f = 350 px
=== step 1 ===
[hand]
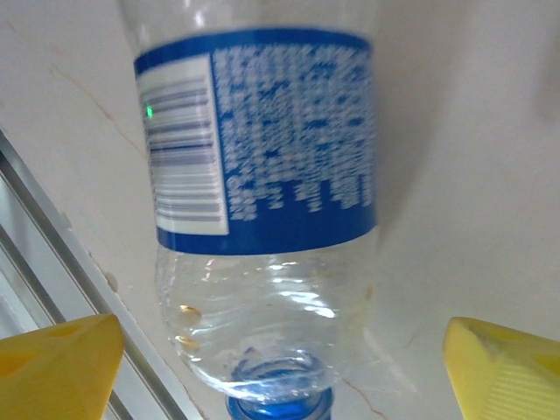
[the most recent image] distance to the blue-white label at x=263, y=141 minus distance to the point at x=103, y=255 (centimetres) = -9
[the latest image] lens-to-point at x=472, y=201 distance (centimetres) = 10
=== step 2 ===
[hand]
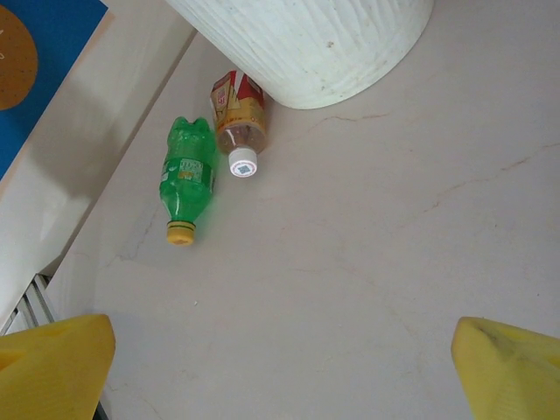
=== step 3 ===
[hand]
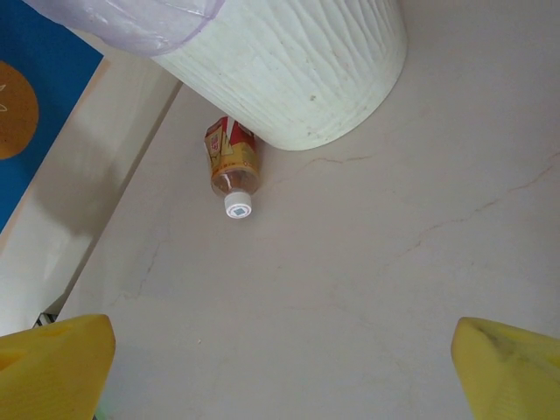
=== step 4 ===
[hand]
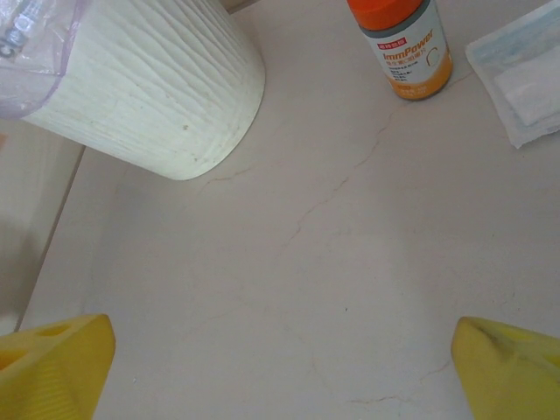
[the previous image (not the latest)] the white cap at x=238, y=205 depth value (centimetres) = 39
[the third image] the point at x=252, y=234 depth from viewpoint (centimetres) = 41
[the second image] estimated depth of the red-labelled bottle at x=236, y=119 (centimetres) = 37
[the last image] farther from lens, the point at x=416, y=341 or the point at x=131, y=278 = point at x=131, y=278
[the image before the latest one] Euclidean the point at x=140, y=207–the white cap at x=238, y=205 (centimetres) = 29
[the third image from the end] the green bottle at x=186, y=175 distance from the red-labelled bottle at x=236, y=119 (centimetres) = 9
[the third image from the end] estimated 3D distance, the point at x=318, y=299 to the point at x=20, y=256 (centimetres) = 60
